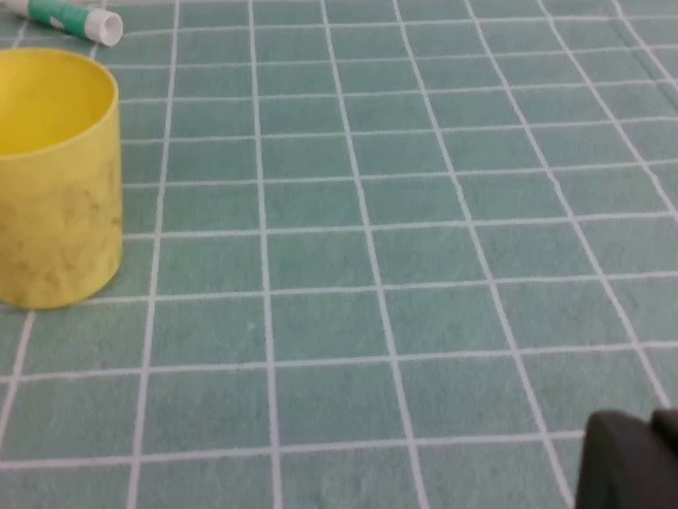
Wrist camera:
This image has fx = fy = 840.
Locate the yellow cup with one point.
(20, 181)

